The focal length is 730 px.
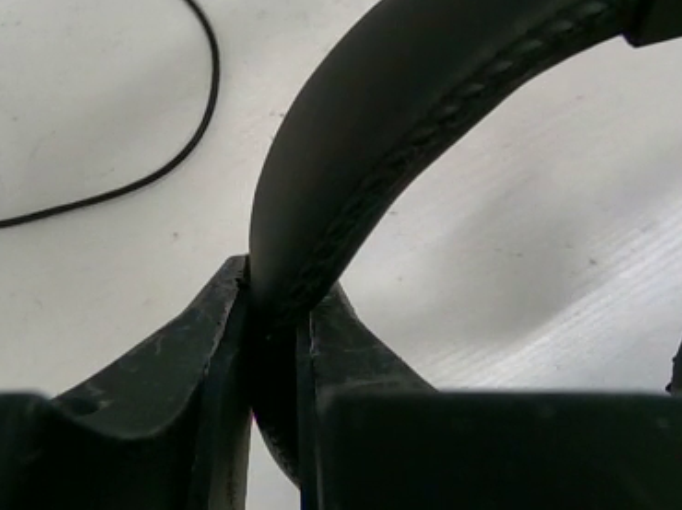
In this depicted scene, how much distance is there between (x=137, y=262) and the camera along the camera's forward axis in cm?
31.2

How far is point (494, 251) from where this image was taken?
12.64 inches

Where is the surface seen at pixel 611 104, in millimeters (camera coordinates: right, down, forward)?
(119, -67, 320)

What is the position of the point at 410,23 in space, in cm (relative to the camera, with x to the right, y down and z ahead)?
(0.9, -3.2, 9.8)

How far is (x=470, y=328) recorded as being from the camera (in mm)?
322

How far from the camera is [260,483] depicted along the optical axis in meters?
0.112

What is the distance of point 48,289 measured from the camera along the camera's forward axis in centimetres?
31.0

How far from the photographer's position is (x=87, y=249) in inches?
12.22

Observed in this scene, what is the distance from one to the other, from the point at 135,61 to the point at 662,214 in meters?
0.242

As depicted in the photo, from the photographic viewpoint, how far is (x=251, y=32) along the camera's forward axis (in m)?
0.309

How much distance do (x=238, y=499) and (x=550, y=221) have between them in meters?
0.252

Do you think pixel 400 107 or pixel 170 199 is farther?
pixel 170 199

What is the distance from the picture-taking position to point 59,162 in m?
0.307

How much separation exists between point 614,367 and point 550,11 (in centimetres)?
27.1

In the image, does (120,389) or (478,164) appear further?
(478,164)

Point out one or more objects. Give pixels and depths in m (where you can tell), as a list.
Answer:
- padded headband [469, 24]: 0.091 m
- thin cable [100, 24]

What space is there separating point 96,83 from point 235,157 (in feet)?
0.225

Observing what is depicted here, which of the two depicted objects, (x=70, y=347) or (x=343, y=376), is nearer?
(x=343, y=376)
